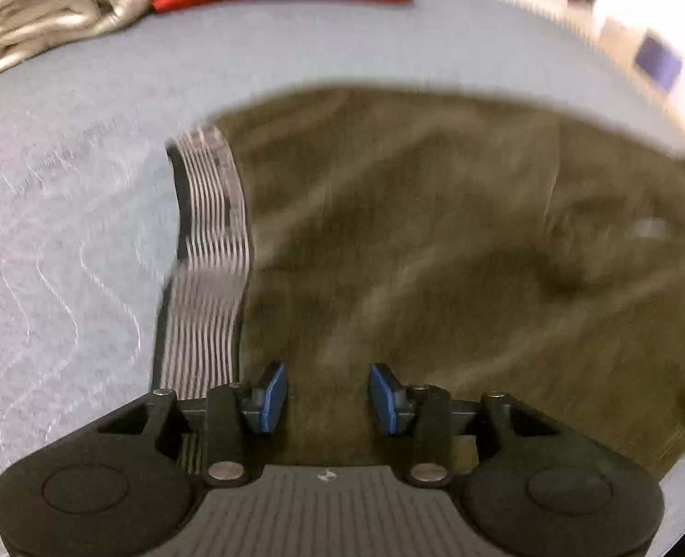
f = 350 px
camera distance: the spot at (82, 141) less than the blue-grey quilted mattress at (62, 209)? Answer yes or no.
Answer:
no
